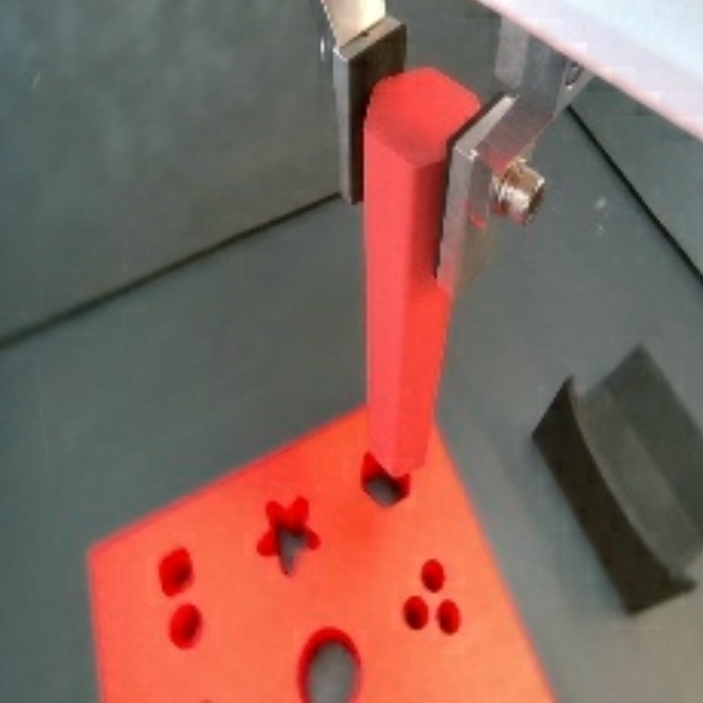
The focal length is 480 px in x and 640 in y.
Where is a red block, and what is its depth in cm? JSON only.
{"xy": [411, 120], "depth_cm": 13.3}
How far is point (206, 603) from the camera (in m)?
0.284
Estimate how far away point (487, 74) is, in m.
0.513
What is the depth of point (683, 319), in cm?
45.1
